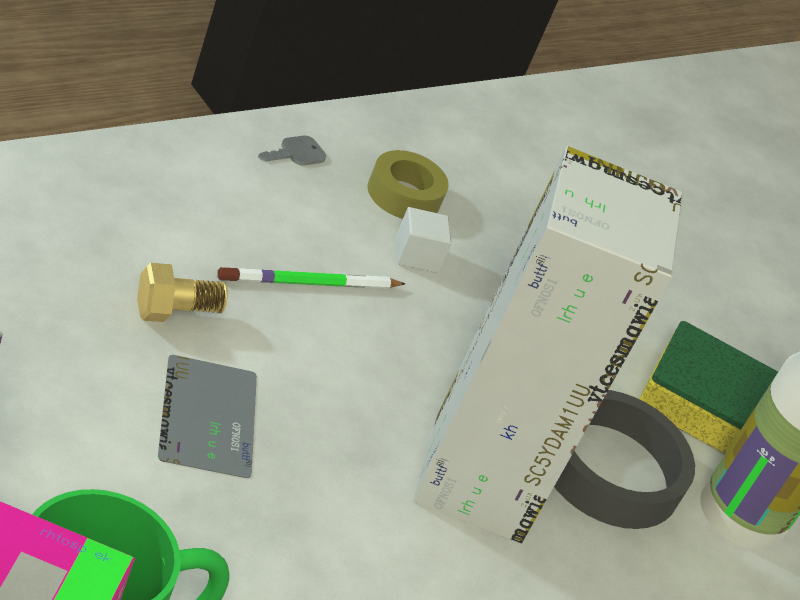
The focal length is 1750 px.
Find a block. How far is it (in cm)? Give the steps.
Location: (423, 240)
Opposite edges: (417, 268), (429, 212)
Span in the image = √((429 − 417)² + (268 − 212)²) = 57 px
Real span ≈ 3.9 cm
Depth = focal length × real span ÷ span in the image = 1750 × 3.9 ÷ 57 = 119.7 cm
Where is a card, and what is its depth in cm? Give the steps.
Location: (208, 417)
Opposite edges: (163, 411), (253, 421)
Span in the image = √((253 − 163)² + (421 − 411)²) = 91 px
Real span ≈ 5.3 cm
Depth = focal length × real span ÷ span in the image = 1750 × 5.3 ÷ 91 = 101.9 cm
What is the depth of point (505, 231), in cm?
123.7
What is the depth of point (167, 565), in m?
0.82
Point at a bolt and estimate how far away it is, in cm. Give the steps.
Location: (176, 294)
Opposite edges: (138, 292), (226, 292)
Span in the image = 226 − 138 = 88 px
Real span ≈ 5.3 cm
Depth = focal length × real span ÷ span in the image = 1750 × 5.3 ÷ 88 = 105.4 cm
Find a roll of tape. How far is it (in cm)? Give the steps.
Location: (411, 174)
Opposite edges: (372, 171), (442, 199)
Span in the image = √((442 − 372)² + (199 − 171)²) = 75 px
Real span ≈ 5.3 cm
Depth = focal length × real span ÷ span in the image = 1750 × 5.3 ÷ 75 = 123.7 cm
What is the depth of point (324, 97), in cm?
291.4
